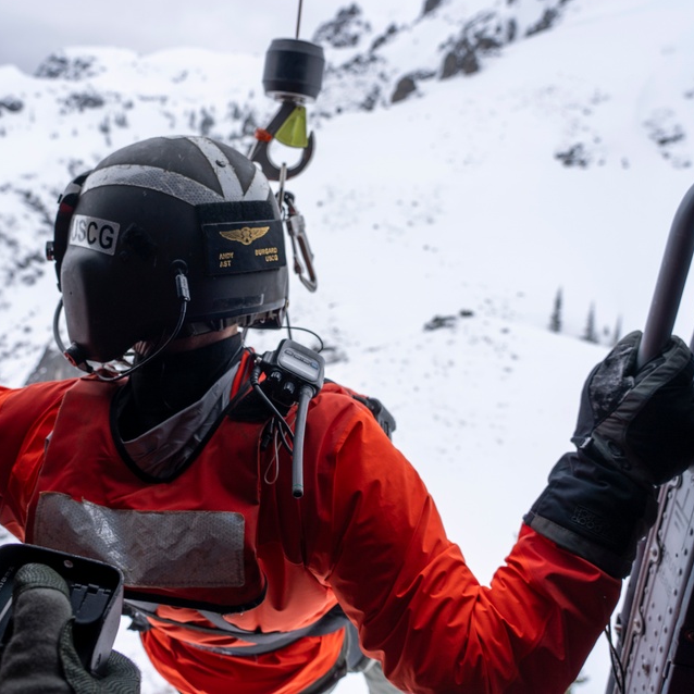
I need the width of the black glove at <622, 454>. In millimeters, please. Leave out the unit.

107

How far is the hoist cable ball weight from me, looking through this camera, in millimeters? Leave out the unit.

1147

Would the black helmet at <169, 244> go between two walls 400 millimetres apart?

Yep

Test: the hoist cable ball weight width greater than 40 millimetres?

Yep

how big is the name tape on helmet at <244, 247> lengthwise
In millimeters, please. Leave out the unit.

85

